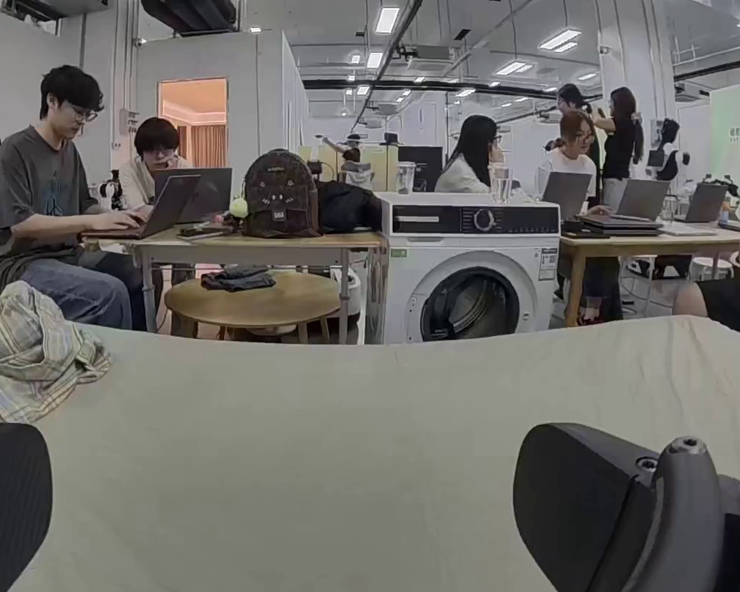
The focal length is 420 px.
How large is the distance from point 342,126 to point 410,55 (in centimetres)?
202.1

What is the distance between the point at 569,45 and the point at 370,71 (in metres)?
3.898

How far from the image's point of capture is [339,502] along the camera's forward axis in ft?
1.476

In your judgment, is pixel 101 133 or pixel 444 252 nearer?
pixel 444 252

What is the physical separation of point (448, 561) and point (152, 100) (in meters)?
6.557

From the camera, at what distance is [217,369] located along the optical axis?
2.430 ft

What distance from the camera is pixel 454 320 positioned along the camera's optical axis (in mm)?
1706

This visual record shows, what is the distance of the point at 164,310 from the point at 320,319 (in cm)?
66.0

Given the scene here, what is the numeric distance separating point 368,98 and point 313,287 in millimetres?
6547

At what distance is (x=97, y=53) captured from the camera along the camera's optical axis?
4.209 meters

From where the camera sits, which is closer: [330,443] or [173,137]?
[330,443]

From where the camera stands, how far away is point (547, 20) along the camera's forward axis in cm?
635.3

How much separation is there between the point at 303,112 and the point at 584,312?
6188mm

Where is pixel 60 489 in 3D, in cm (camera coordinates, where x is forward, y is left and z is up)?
(36.3, 33.6, -24.6)

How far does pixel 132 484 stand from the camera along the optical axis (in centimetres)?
41.0

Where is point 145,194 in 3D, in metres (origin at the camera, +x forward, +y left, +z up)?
(1.672, 1.023, 0.450)

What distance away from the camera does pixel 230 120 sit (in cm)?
546.2

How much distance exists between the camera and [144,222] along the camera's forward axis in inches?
45.16

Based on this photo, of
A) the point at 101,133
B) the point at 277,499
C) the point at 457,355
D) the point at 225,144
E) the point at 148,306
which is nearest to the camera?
the point at 277,499

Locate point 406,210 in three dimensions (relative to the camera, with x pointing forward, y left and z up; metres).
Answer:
(1.241, -0.114, 0.253)

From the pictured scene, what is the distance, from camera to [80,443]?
0.451m

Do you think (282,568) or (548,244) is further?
(548,244)

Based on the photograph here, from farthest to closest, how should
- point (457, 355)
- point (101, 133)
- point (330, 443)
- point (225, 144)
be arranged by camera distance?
point (225, 144)
point (101, 133)
point (457, 355)
point (330, 443)
